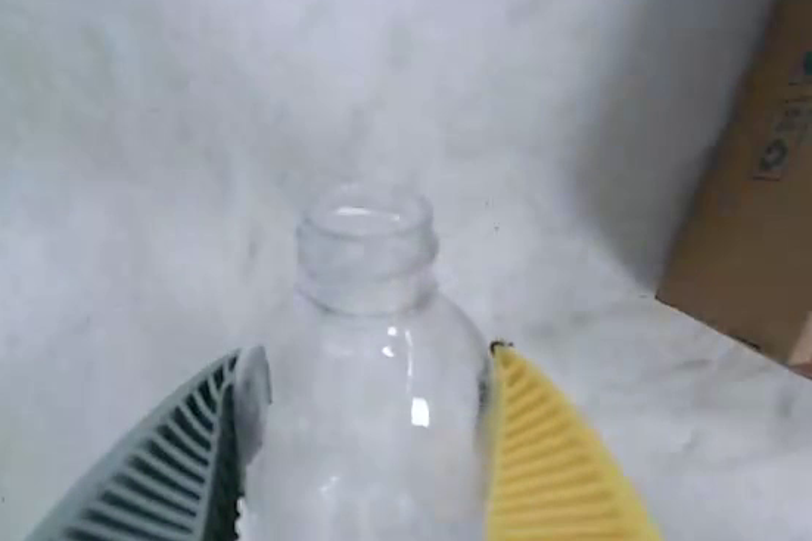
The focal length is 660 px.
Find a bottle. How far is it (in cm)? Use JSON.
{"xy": [367, 470], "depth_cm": 10.5}
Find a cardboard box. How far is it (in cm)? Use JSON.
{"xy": [739, 274], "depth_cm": 15.1}
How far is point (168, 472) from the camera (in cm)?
9.1
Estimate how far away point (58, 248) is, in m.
0.17
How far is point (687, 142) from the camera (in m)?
0.18
